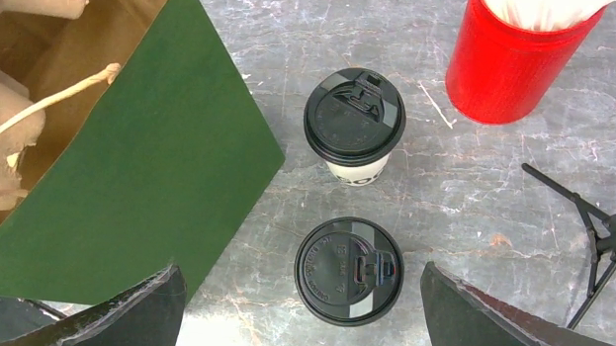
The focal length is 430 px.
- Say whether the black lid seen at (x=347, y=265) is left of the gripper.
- nope
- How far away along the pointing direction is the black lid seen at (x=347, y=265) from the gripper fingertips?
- Looks like 11.1 cm.
